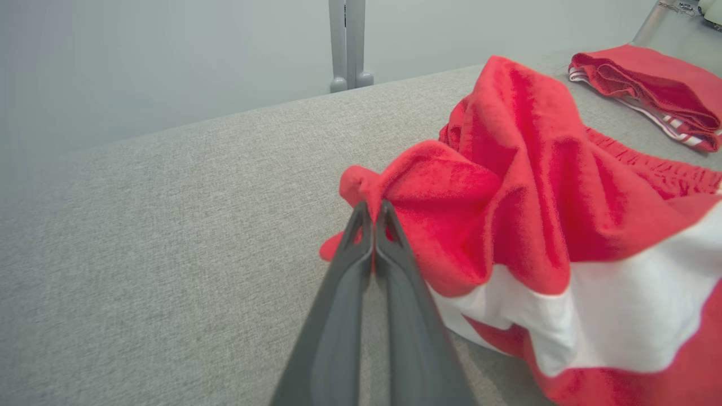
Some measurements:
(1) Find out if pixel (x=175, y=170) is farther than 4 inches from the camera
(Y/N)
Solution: Y.
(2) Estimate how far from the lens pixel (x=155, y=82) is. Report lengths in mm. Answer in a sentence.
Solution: The range from the camera to pixel (x=155, y=82) is 474 millimeters.
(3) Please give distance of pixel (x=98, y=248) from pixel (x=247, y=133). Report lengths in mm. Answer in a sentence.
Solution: As the crow flies, pixel (x=98, y=248) to pixel (x=247, y=133) is 145 millimeters.
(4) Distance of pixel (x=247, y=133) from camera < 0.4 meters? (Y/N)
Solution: Y.
